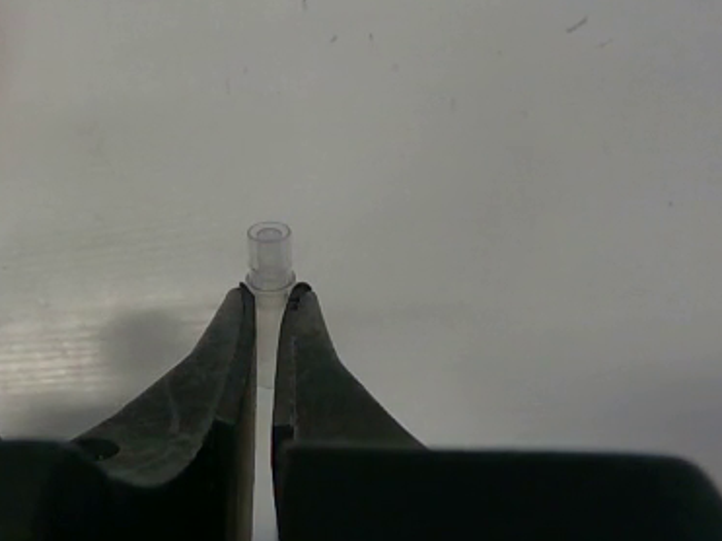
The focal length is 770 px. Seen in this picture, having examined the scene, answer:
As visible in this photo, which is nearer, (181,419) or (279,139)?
(181,419)

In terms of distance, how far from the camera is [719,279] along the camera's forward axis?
1.287 ft

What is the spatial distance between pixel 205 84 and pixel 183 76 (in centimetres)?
1.3

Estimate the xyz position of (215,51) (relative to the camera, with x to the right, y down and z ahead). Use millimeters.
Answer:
(-81, -121, 411)

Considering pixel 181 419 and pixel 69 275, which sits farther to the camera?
pixel 69 275

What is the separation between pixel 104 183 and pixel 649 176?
286 mm

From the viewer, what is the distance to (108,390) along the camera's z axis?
1.272 feet

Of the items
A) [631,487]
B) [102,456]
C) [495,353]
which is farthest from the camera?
[495,353]

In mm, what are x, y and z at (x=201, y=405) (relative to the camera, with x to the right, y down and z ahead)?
(-19, 15, 88)

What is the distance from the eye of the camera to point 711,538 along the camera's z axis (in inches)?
1.32

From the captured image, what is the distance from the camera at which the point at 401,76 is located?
408 mm

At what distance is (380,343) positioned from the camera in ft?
1.278

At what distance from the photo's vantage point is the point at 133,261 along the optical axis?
0.396 m

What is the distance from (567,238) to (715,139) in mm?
93

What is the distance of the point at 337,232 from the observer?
0.397 m

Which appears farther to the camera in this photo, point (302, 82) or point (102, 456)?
point (302, 82)

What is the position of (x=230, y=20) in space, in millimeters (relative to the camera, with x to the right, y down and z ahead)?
(-73, -140, 413)

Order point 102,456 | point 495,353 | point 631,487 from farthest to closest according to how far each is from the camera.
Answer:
point 495,353, point 102,456, point 631,487

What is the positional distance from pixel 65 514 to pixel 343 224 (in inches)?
14.27

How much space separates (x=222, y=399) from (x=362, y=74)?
1.115 feet

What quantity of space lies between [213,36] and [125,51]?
5.0 cm

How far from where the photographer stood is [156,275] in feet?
1.296

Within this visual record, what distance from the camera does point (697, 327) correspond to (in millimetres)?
389
